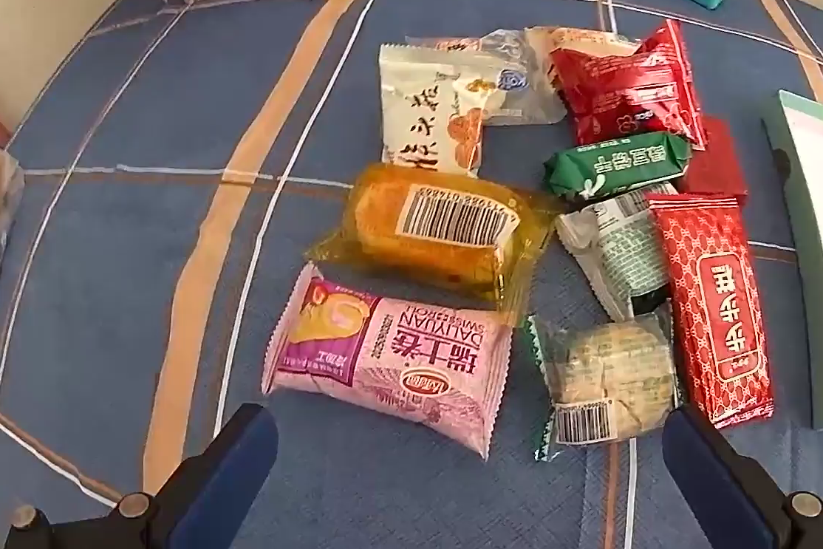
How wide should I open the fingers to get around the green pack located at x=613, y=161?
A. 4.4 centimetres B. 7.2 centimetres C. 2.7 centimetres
C
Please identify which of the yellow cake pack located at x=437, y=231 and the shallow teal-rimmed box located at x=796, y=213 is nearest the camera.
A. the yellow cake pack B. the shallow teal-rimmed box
A
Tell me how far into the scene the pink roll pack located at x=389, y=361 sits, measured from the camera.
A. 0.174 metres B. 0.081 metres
A
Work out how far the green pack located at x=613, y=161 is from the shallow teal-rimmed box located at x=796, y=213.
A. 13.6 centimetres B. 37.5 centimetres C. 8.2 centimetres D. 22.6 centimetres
A
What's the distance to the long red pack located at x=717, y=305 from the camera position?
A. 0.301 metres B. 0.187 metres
B
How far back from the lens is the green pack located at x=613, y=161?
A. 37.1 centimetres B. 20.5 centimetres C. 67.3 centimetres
B
